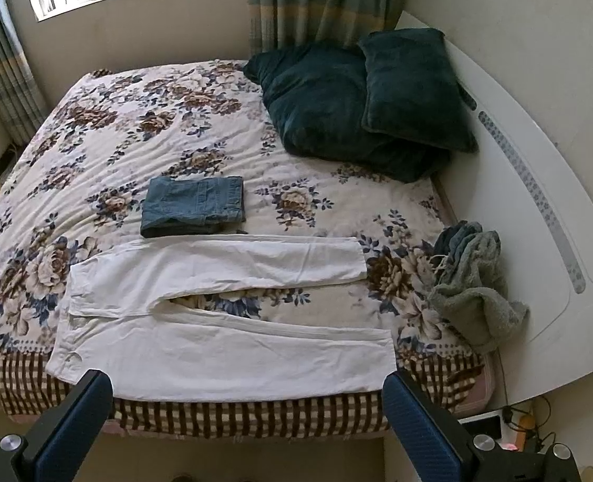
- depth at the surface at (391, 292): 726 mm.
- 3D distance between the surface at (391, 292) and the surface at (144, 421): 591 mm.
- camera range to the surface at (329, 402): 558 mm.
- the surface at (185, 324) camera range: 622 mm.
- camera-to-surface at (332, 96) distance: 994 mm.
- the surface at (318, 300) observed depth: 687 mm.
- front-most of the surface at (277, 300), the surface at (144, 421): The surface at (144, 421).
